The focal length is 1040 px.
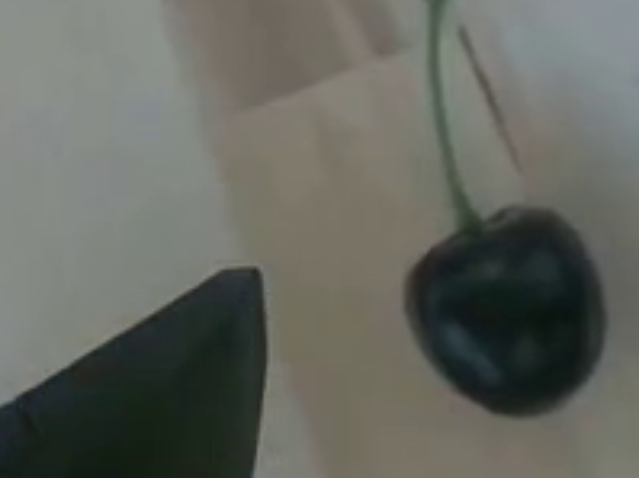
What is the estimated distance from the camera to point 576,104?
0.143 m

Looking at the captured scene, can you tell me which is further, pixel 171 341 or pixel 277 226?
pixel 277 226

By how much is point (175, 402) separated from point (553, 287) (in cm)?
6.0

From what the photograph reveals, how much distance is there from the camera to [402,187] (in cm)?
14.9

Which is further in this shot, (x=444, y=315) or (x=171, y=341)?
(x=444, y=315)

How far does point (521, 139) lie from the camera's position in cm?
14.5

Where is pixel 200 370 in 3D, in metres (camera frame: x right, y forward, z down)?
(-0.009, 0.087, 0.010)

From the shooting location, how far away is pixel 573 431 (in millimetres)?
146

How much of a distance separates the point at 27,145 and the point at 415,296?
0.065m

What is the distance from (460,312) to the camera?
0.425 ft

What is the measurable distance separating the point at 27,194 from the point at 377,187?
2.07 inches

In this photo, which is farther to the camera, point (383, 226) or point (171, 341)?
point (383, 226)

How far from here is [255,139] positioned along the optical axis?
0.153 m

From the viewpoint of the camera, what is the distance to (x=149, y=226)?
15.7 centimetres

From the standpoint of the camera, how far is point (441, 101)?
147 mm

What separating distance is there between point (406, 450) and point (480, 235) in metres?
0.037

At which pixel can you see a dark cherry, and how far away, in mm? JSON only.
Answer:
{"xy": [502, 306], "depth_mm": 128}

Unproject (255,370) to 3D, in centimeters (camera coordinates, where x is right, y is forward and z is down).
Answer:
(-0.6, 10.2, 1.2)
